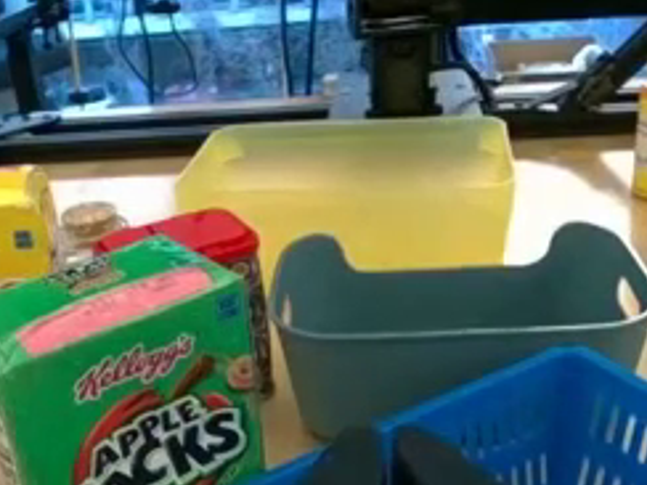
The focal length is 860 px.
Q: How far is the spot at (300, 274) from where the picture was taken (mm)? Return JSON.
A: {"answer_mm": 403}
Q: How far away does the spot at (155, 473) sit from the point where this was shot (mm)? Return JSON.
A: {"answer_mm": 241}
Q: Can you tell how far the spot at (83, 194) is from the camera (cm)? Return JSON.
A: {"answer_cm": 67.5}
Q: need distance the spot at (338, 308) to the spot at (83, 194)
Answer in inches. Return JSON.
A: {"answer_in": 13.0}
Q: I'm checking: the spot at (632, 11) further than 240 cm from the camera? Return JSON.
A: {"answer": false}
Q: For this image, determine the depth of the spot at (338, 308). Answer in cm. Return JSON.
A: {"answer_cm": 41.9}
